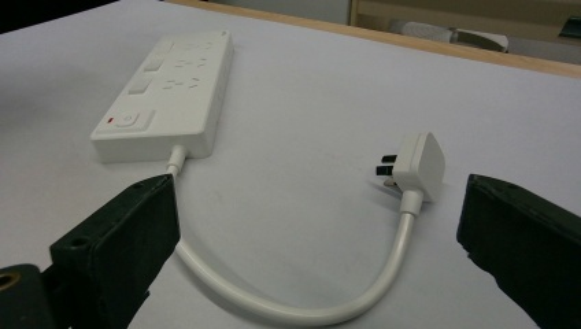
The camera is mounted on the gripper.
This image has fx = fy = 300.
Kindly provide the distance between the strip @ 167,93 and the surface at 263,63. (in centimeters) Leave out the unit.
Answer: 13
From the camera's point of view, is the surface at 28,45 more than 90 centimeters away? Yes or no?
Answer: No
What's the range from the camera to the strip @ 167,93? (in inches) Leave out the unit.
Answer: 10
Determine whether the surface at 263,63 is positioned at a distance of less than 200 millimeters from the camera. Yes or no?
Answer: No
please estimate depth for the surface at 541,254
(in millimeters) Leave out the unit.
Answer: 66
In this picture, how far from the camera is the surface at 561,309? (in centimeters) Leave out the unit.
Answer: 6
